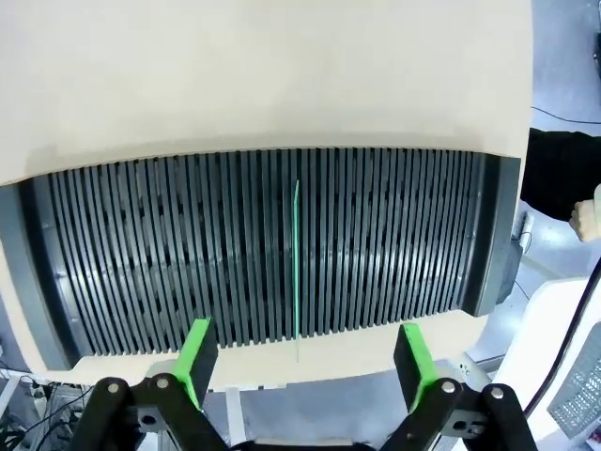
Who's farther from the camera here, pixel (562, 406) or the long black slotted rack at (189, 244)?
Pixel (562, 406)
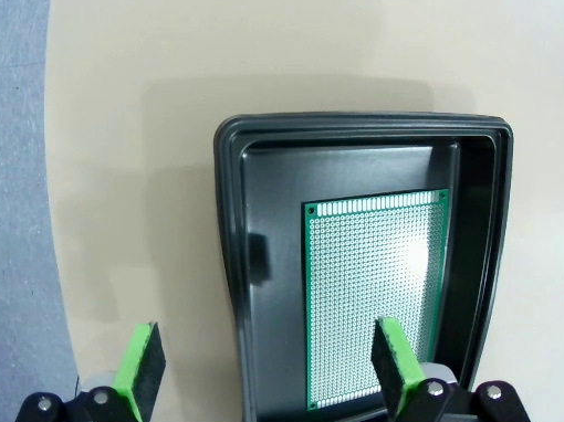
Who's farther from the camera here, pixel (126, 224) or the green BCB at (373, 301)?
The green BCB at (373, 301)
